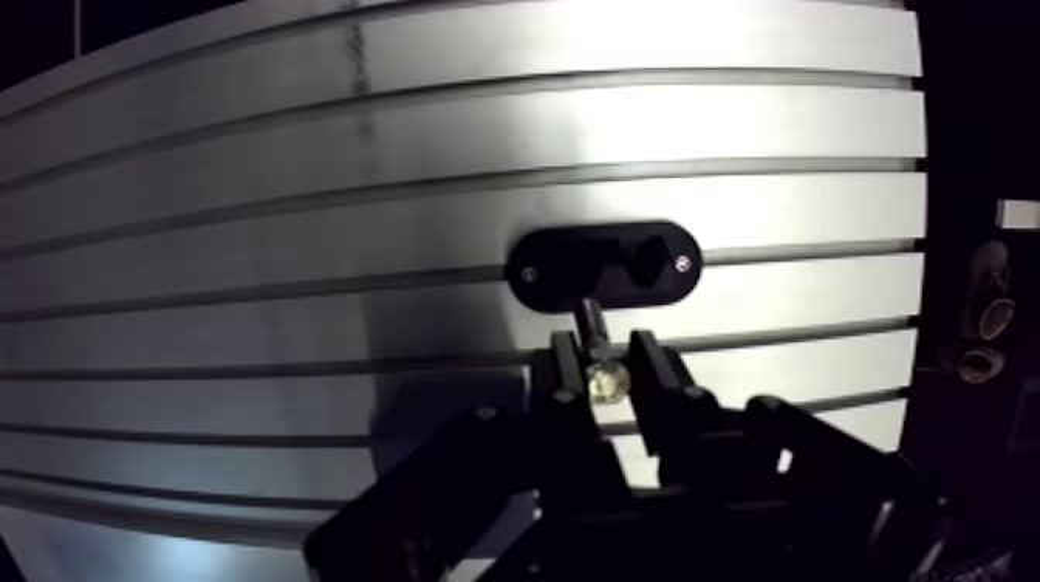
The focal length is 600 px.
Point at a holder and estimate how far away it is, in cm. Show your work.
Pixel: (604, 267)
Opposite edges: (503, 274), (704, 259)
Span in the image = √((704 − 503)² + (274 − 259)²) = 202 px
Actual span ≈ 10.7 cm
Depth = focal length × actual span / span in the image = 600 × 10.7 / 202 = 31.8 cm
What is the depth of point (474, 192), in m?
0.31
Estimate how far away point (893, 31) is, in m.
0.27
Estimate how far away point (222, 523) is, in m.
0.39
